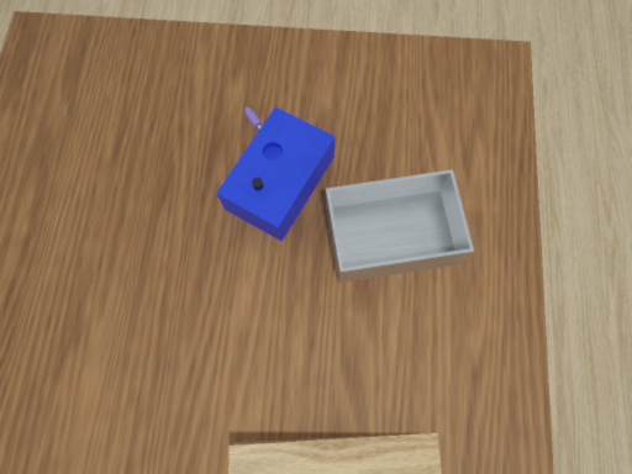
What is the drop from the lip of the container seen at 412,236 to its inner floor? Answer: 43 mm
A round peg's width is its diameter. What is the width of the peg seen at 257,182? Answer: 10 mm
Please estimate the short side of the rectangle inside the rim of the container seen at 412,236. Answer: 73 mm
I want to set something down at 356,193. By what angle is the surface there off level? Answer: 89 degrees
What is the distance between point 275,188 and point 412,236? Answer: 140 mm
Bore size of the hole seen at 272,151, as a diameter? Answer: 19 mm
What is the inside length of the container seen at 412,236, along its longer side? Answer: 112 mm
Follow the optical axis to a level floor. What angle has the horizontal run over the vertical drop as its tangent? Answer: 18 degrees
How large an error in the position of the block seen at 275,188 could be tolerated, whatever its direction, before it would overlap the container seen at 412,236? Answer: 19 mm
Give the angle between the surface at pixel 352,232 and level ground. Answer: 0 degrees
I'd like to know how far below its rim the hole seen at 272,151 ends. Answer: 8 mm
